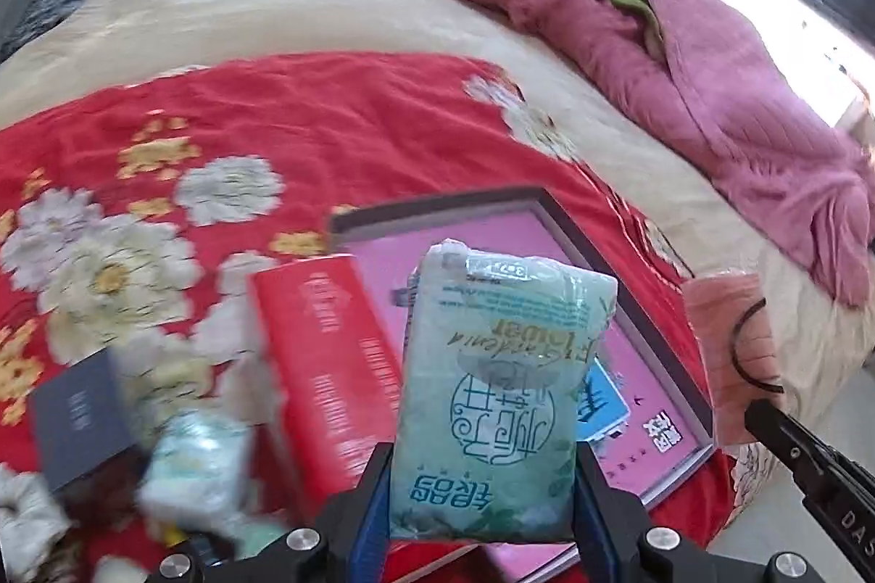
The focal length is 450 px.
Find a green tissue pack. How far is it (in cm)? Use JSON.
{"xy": [501, 391], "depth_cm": 10.3}
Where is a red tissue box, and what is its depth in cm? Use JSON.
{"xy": [330, 368], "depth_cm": 20.8}
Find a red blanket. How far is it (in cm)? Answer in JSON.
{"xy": [272, 122], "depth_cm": 42.0}
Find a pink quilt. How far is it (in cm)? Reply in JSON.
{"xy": [693, 93], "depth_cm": 69.3}
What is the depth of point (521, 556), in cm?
25.9
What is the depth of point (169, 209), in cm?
32.4
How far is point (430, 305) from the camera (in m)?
0.11
